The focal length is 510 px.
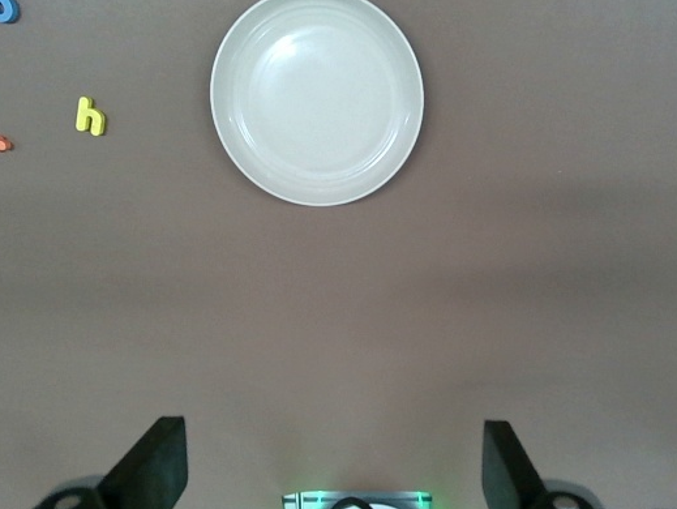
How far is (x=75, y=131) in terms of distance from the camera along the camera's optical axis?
0.518 metres

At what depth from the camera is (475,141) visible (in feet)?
1.639

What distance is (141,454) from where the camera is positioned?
12.9 centimetres

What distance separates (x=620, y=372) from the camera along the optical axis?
0.584 metres

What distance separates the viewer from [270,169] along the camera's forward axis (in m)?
0.508

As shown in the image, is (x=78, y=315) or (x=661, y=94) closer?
(x=661, y=94)

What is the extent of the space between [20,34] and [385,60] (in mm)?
344

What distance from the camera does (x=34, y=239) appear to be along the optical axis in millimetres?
562

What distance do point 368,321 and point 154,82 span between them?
332 mm

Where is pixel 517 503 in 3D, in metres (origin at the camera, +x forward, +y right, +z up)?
(0.113, 0.041, -0.057)

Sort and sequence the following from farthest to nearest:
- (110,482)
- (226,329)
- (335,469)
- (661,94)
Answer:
(335,469), (226,329), (661,94), (110,482)

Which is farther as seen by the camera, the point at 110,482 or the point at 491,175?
the point at 491,175

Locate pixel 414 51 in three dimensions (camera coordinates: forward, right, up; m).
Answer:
(0.473, 0.072, 0.193)

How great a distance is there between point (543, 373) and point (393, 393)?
0.181m

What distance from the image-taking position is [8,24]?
485 mm

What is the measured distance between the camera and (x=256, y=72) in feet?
1.574

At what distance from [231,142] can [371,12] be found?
177mm

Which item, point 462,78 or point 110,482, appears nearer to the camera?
point 110,482

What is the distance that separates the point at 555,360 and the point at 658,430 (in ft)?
0.583

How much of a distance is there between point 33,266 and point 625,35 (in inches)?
25.87

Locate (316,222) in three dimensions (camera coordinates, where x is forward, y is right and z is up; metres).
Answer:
(0.538, -0.023, 0.034)

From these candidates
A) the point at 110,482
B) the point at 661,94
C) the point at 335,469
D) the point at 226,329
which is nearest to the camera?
the point at 110,482

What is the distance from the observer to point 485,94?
19.00 inches
